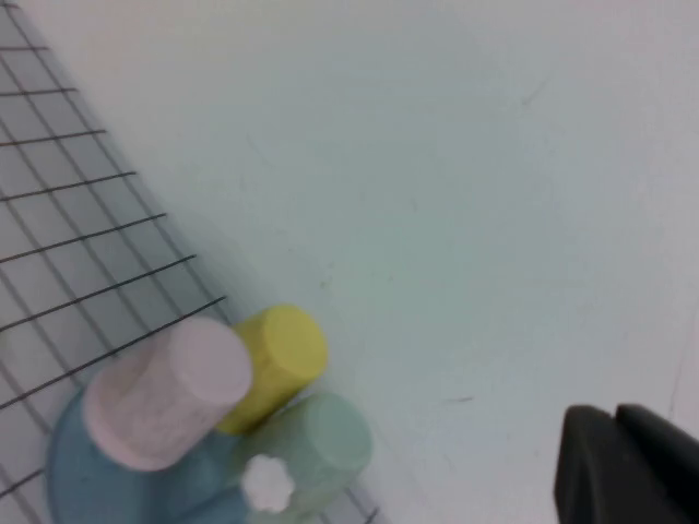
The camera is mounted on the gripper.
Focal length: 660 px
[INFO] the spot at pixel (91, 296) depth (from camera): 0.480 m
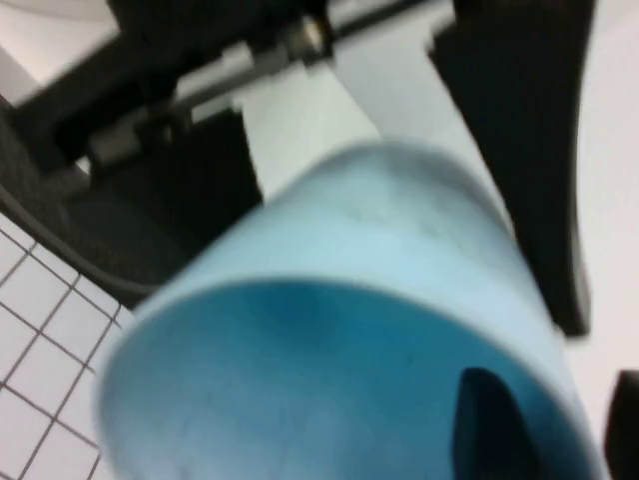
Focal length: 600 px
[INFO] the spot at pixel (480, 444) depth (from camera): 0.084 m
